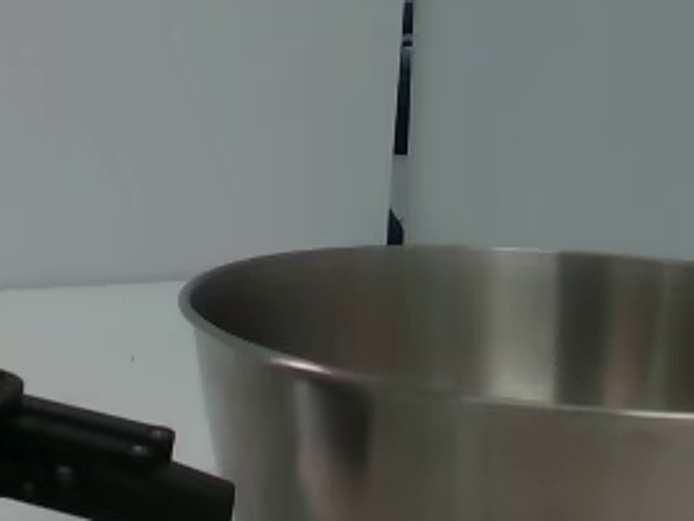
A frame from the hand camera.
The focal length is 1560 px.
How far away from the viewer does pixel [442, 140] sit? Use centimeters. 99
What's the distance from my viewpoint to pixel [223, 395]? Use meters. 0.38
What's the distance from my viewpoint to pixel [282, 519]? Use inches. 15
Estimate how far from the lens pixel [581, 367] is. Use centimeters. 51
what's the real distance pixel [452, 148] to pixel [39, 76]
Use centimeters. 26
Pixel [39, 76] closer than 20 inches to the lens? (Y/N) N
